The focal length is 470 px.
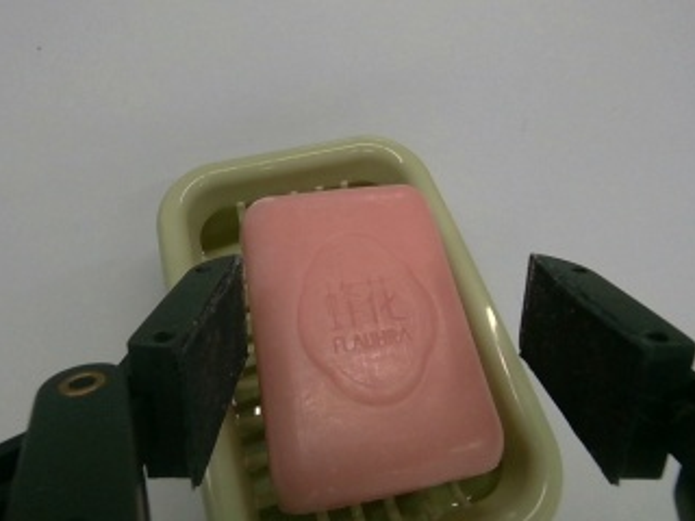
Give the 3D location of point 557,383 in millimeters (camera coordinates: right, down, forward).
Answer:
(39, 23, 88)

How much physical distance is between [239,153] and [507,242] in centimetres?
10.8

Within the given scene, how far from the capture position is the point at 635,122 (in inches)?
8.47

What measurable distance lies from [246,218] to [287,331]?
0.122ft

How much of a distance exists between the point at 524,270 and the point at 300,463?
0.376 ft

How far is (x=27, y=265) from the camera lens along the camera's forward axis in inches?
6.02

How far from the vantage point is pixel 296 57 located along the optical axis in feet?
0.690

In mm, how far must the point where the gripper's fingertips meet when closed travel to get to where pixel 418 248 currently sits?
16

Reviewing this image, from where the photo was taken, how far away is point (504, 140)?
0.202 m

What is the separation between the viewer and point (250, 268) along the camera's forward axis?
0.379ft

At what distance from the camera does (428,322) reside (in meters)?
0.110

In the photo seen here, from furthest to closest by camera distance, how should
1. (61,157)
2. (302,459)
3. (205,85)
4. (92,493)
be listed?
(205,85)
(61,157)
(302,459)
(92,493)

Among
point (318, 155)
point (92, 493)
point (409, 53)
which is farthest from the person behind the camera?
point (409, 53)

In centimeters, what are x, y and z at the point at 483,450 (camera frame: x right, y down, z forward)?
(2.9, 4.1, 10.1)

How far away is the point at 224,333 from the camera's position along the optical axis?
0.083 m

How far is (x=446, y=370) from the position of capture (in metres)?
0.106

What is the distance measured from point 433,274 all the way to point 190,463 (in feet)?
0.231

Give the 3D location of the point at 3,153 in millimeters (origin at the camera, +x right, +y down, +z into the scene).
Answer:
(-129, -40, 171)

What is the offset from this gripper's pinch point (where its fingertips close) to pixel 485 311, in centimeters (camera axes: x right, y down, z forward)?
(3.1, 0.6, 1.6)

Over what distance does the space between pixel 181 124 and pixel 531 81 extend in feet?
0.518

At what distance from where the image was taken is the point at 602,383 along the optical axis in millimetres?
75

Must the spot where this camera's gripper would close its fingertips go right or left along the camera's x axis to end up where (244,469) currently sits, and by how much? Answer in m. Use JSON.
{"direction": "left", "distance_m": 0.030}

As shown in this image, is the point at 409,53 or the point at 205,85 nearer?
the point at 205,85

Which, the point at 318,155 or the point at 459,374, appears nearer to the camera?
the point at 459,374

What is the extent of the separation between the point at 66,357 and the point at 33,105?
10.8 centimetres

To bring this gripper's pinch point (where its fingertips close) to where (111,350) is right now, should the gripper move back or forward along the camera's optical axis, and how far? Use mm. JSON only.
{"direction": "forward", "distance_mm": 30}

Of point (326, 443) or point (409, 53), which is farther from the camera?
point (409, 53)
